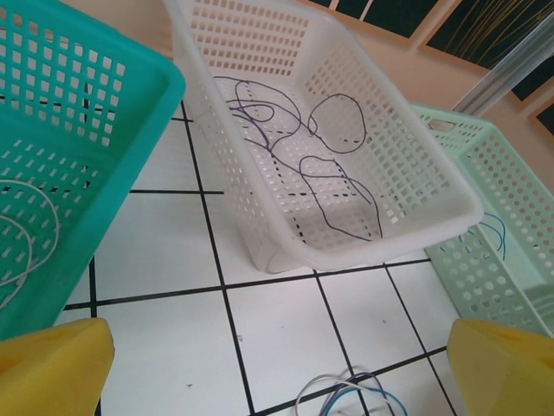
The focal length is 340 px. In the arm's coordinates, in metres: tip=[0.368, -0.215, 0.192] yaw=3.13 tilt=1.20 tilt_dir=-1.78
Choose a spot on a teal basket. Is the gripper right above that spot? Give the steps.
Teal basket: pixel (89, 99)
Spot straight below the gripper: below the image
Offset right in the image ≈ -0.111 m
Offset up in the image ≈ 0.212 m
Image right, in the arm's axes = (cos(yaw), sin(yaw)) = (cos(3.13), sin(3.13)) = (-1.000, 0.012)
Image up, in the arm's axes = (-sin(yaw), cos(yaw)) = (-0.012, -1.000)
Move = offset right × image right + offset up × image up = -0.111 × (-1.000, 0.012) + 0.212 × (-0.012, -1.000) = (0.108, -0.213) m
Goal = tip + move = (0.368, -0.215) + (0.108, -0.213) = (0.476, -0.428) m
Length of the move = √(0.108² + (-0.213)²) = 0.239 m
Lined up (within 0.02 m)? 0.239 ≥ 0.02, so no
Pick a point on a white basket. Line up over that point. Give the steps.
White basket: pixel (322, 223)
Spot straight below the gripper: below the image
Offset right in the image ≈ 0.137 m
Offset up in the image ≈ 0.200 m
Image right, in the arm's axes = (cos(yaw), sin(yaw)) = (cos(3.13), sin(3.13)) = (-1.000, 0.012)
Image up, in the arm's axes = (-sin(yaw), cos(yaw)) = (-0.012, -1.000)
Move = offset right × image right + offset up × image up = 0.137 × (-1.000, 0.012) + 0.200 × (-0.012, -1.000) = (-0.139, -0.198) m
Goal = tip + move = (0.368, -0.215) + (-0.139, -0.198) = (0.229, -0.413) m
Length of the move = √((-0.139)² + (-0.198)²) = 0.242 m
Already lined up (within 0.02 m)? 0.242 ≥ 0.02, so no
